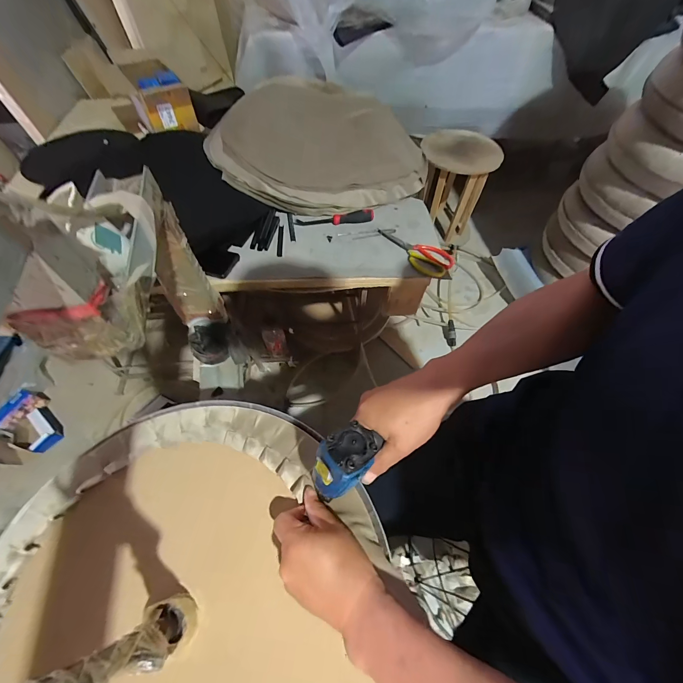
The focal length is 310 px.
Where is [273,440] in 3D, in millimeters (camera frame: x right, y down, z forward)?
(-95, 137, 433)

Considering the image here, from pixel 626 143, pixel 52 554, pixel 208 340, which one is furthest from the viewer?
pixel 626 143

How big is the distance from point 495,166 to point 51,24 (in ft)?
5.822

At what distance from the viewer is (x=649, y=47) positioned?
1067 millimetres

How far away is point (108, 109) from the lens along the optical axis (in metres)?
1.121

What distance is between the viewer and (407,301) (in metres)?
0.763

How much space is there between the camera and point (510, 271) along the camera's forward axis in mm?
1248

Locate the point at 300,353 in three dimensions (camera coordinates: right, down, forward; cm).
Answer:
(-13.9, 4.1, 106.5)

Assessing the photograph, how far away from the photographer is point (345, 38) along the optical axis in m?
1.084

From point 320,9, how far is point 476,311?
1.140m

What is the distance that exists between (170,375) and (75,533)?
759 mm

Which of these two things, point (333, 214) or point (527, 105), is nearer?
point (333, 214)

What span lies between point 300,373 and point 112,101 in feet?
3.899

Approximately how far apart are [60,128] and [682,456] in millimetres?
1672

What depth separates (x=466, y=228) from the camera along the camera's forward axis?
4.607ft

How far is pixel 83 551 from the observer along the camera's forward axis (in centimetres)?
39.7

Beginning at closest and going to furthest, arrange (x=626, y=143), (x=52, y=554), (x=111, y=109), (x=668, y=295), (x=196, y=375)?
(x=668, y=295) → (x=52, y=554) → (x=196, y=375) → (x=626, y=143) → (x=111, y=109)

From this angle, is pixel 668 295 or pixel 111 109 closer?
pixel 668 295

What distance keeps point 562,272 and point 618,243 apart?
98.3 cm

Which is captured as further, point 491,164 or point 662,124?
point 491,164

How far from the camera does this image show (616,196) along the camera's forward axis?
84.2 cm

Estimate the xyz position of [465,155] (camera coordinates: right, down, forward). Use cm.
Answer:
(46.6, -69.9, 116.9)

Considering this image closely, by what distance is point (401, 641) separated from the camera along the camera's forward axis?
262 millimetres
